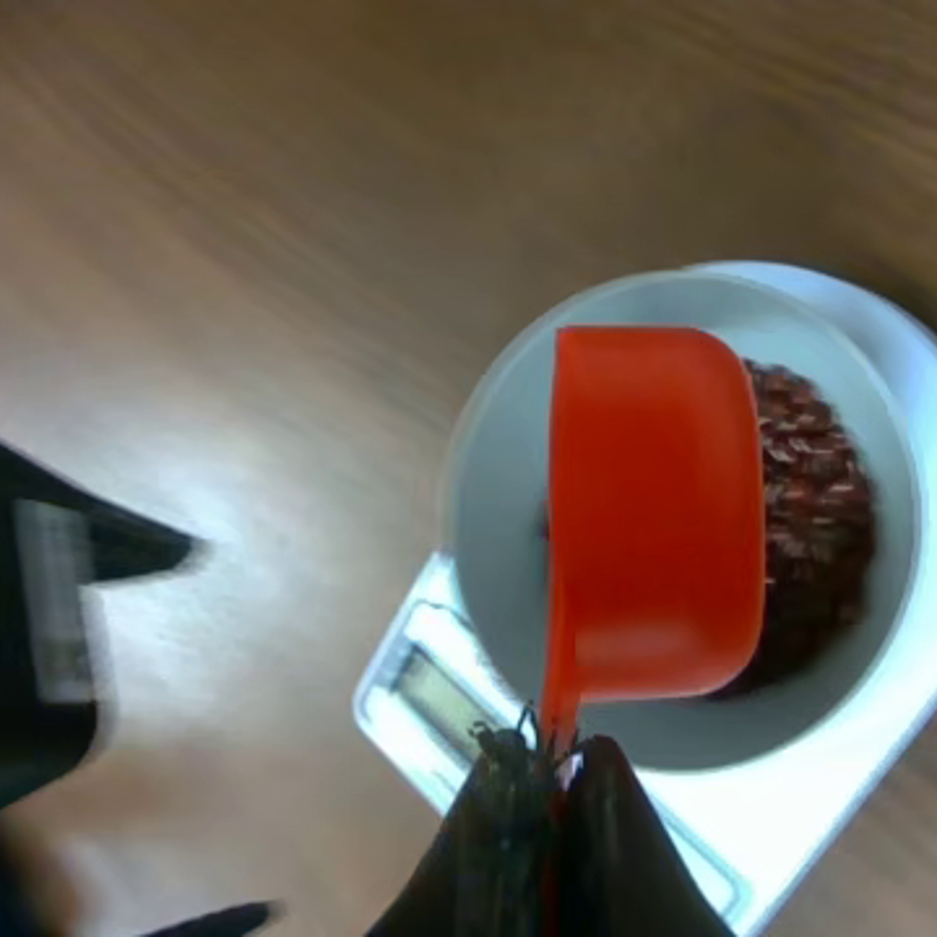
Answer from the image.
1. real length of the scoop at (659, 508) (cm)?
5.5
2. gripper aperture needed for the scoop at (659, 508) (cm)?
3.0
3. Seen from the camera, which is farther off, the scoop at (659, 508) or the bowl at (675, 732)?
bowl
